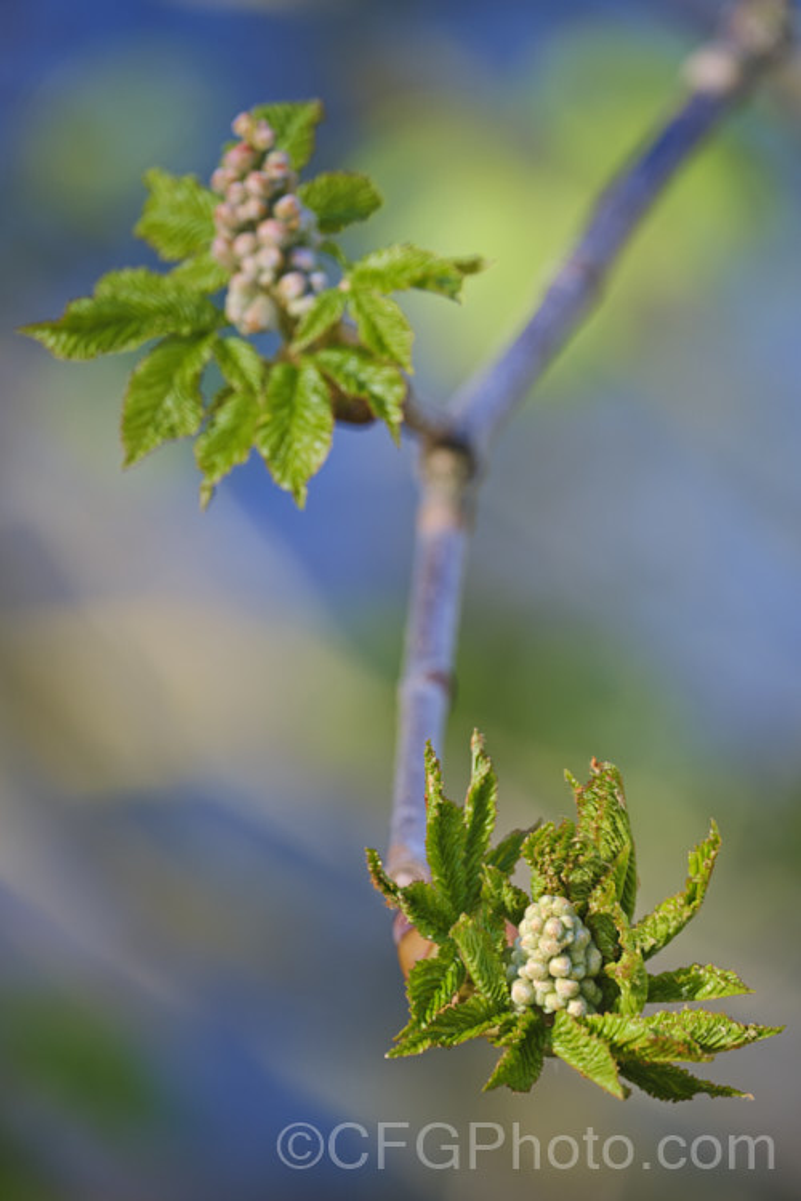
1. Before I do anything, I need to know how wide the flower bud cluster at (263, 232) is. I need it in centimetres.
2.2 cm wide.
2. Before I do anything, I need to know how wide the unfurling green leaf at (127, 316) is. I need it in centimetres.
1.7 cm wide.
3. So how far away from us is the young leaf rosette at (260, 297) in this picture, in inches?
Somewhere near 16.6 in.
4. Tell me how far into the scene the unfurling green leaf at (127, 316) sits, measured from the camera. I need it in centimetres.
Approximately 43.1 cm.
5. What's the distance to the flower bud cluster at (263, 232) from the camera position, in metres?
Looks like 0.415 m.
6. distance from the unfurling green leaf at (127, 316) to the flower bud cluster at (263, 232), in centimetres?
Just about 3.8 cm.
